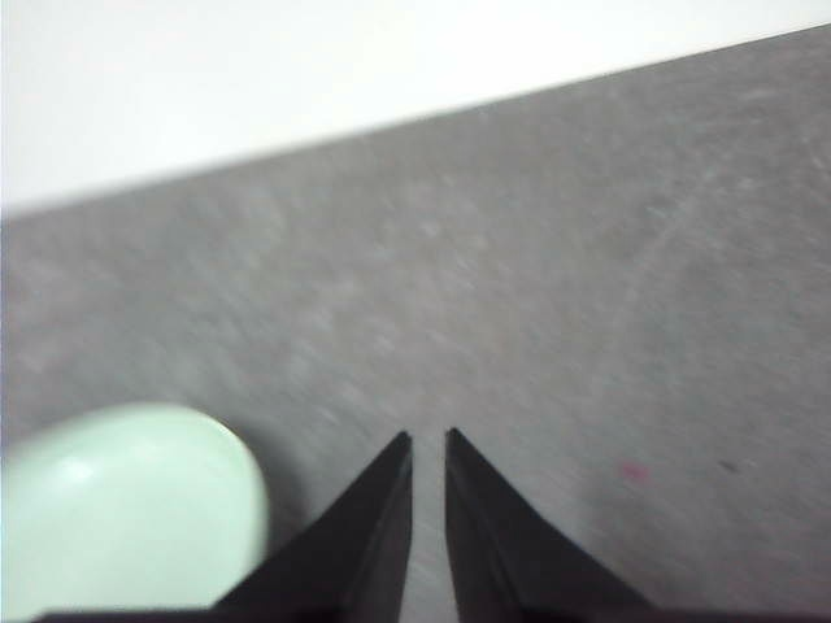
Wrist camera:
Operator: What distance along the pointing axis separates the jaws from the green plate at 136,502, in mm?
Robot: 143
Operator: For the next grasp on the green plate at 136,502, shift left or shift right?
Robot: left
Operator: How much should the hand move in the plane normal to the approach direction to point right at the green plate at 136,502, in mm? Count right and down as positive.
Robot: -149, 130
